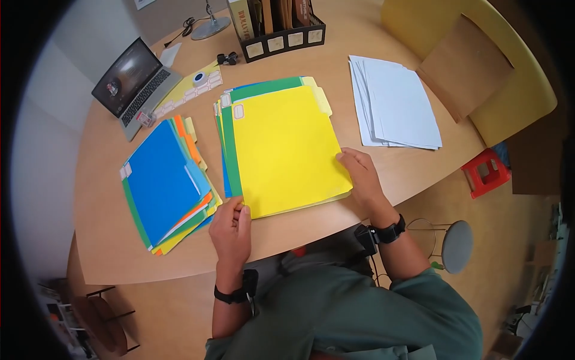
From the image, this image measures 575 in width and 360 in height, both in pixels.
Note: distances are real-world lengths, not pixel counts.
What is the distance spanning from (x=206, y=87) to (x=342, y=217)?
1.781 ft

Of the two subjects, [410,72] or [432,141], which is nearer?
[432,141]

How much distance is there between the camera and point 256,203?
1.225 ft

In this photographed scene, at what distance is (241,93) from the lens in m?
0.440

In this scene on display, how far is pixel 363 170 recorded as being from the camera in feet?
1.014

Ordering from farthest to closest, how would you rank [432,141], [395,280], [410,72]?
[410,72], [432,141], [395,280]

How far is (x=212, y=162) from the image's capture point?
0.414 meters

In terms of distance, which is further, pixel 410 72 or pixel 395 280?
pixel 410 72

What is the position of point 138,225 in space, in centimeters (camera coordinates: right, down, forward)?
(-42.7, 11.9, 36.5)

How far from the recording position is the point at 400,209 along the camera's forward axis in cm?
109.6

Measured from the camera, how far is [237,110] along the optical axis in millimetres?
429

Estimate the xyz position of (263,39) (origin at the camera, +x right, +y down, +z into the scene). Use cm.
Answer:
(-8.9, -42.6, 42.3)

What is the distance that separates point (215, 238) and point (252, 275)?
0.131 m

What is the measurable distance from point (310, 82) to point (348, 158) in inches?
10.47

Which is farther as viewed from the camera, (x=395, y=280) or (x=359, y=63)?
(x=359, y=63)

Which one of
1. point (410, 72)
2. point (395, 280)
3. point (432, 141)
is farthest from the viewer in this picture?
point (410, 72)

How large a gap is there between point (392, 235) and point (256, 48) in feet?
2.022

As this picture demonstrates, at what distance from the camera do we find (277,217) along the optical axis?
368 millimetres

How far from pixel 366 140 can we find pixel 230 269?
0.413 meters

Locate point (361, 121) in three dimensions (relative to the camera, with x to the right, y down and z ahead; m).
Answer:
(0.174, -0.151, 0.423)

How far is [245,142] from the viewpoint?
0.406m

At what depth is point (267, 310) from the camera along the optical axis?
295mm

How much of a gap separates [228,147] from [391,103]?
447 mm
